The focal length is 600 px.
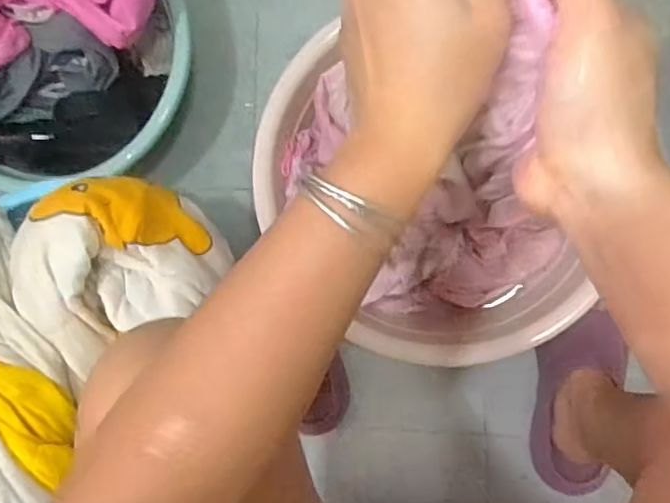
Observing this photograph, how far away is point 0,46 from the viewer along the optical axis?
593mm

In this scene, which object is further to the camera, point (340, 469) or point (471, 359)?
point (340, 469)

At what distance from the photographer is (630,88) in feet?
0.759

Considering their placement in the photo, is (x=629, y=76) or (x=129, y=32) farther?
(x=129, y=32)

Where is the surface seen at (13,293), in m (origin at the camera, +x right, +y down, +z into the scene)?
(-0.300, 0.039, 0.556)

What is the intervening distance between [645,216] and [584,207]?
23mm

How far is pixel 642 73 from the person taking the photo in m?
0.232

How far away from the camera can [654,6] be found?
29.20 inches

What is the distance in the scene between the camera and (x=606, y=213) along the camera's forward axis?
0.241m

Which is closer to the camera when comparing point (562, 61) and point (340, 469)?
point (562, 61)

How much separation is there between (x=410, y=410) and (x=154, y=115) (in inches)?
18.41

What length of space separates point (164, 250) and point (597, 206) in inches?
16.14

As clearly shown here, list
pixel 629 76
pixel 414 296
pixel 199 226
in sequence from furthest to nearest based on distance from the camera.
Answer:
pixel 414 296 → pixel 199 226 → pixel 629 76

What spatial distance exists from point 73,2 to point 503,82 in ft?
1.656

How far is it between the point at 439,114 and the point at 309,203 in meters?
0.068

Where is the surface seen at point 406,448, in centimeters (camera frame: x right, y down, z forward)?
(8.9, 24.6, 74.8)

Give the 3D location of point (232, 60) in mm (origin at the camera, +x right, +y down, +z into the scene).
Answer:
(-137, -254, 796)

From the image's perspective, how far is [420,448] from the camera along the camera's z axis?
0.746m

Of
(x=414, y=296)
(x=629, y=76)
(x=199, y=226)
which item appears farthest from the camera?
(x=414, y=296)

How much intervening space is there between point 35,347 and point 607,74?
53.1 centimetres

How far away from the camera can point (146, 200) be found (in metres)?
0.543

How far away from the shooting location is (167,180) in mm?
750

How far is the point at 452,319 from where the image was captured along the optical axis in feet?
2.253
